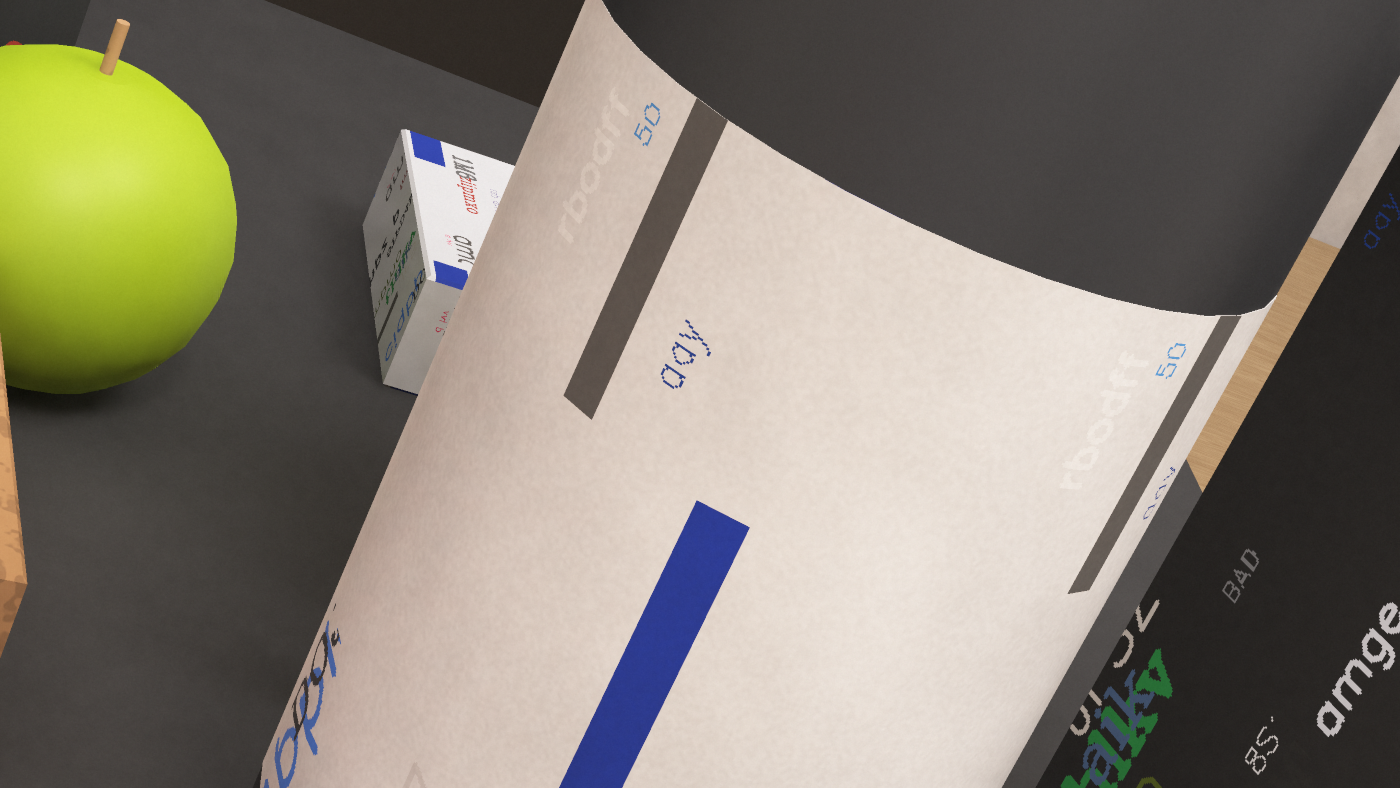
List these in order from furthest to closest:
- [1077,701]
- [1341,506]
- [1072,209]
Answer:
[1077,701] > [1341,506] > [1072,209]

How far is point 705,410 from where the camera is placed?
10.96 inches

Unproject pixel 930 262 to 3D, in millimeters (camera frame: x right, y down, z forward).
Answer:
(24, -14, 268)

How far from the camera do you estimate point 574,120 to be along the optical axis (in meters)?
0.290

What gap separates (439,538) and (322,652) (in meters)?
0.033

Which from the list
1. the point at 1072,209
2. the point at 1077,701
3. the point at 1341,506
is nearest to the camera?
the point at 1072,209

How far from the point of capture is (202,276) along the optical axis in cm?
47.3

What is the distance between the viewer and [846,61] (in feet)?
0.865

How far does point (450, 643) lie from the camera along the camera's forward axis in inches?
11.84

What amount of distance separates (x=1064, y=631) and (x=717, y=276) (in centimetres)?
6.4

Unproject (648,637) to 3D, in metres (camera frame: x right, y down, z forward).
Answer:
(-0.006, 0.027, 0.287)

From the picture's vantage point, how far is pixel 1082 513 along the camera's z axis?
11.37 inches

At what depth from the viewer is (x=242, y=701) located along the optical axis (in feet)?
1.400

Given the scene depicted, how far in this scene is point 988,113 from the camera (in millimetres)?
261

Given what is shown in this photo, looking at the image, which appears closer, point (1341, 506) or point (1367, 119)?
point (1367, 119)

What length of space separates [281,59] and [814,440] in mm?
457

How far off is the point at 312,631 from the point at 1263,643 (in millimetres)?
180

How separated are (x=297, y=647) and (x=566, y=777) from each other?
0.162m

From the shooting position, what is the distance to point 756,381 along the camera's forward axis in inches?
10.84

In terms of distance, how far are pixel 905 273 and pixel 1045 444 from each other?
26mm

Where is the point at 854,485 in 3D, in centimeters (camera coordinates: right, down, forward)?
(1.6, 1.0, 27.8)

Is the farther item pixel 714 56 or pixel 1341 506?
pixel 1341 506

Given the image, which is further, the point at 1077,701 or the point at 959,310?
the point at 1077,701
